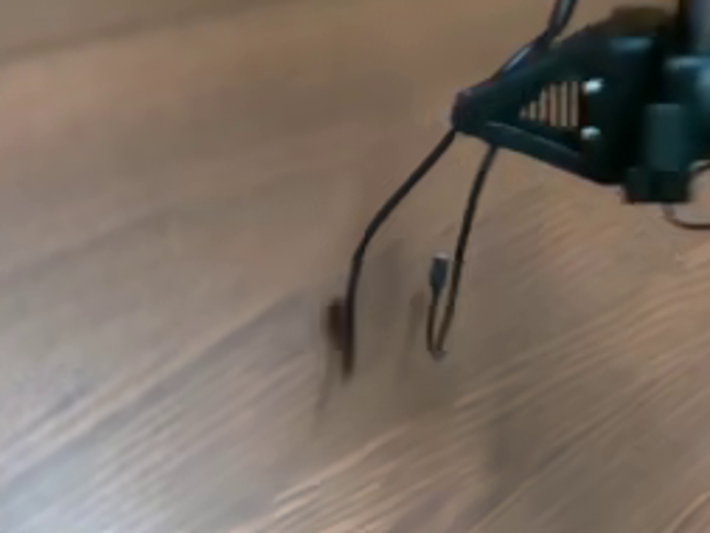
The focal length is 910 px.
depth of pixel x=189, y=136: 694 mm.
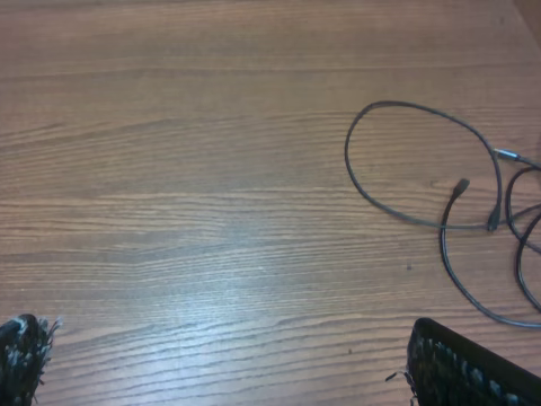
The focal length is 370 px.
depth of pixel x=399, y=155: 528 mm.
